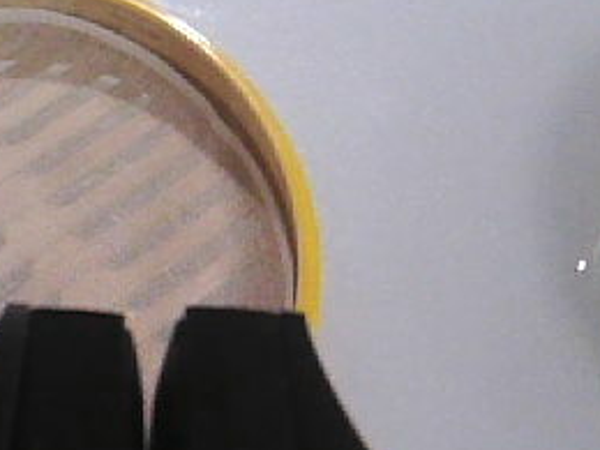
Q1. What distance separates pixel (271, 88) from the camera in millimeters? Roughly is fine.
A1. 455

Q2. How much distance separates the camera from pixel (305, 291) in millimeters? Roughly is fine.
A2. 359

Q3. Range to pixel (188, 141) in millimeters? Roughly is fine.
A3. 411

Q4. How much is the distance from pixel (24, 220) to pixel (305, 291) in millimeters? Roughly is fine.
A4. 111

